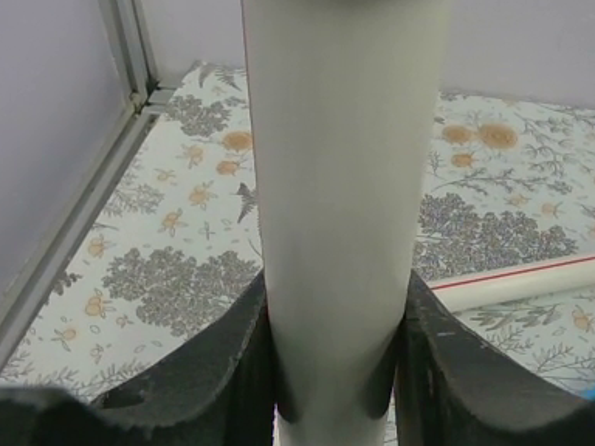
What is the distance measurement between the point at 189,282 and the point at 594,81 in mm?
450

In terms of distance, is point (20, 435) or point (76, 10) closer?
point (20, 435)

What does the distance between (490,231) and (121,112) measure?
42.0cm

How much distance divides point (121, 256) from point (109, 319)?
0.197 ft

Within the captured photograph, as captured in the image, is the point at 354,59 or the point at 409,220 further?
the point at 409,220

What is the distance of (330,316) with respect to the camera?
0.103 m

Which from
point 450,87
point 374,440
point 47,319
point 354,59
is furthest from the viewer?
point 450,87

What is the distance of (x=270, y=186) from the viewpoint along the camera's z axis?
9.1 cm

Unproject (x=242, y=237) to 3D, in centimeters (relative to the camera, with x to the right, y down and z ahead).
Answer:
(-4.4, 1.2, 50.4)

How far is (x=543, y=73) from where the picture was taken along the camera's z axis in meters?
0.605

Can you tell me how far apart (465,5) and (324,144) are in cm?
55.6

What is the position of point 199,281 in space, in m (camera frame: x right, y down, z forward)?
(-0.074, 0.044, 0.475)

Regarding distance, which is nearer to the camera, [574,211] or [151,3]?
[574,211]

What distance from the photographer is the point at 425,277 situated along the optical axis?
470 mm

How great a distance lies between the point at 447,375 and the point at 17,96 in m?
0.511

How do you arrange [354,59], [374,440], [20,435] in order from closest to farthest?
[20,435] < [354,59] < [374,440]

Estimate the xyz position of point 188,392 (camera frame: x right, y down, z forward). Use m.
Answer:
(-0.014, 0.022, 0.080)

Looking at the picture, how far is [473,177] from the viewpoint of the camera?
21.52 inches

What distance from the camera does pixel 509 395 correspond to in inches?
2.89

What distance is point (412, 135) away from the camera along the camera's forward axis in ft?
0.266

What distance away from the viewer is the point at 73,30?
1.886ft

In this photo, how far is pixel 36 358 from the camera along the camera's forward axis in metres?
0.433

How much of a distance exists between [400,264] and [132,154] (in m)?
0.553
